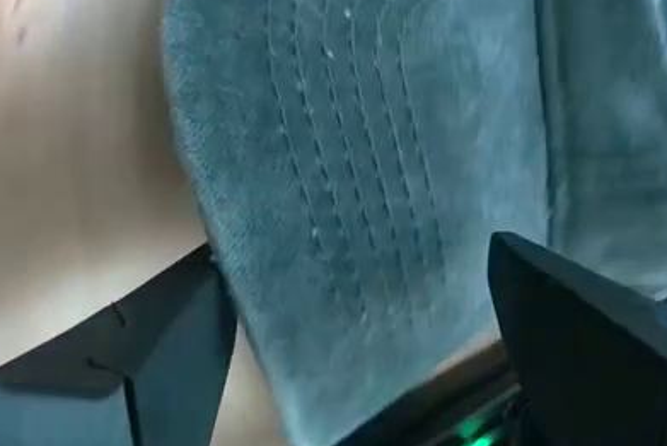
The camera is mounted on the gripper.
Is the dark grey hat located at (x=427, y=77) to the gripper's left or to its right? Tell me briefly.
To reach the dark grey hat located at (x=427, y=77), the hand has to go right.

The stitched brim located at (x=352, y=77): still ahead of the fingertips after they advance 2 inches in the direction they face?
No

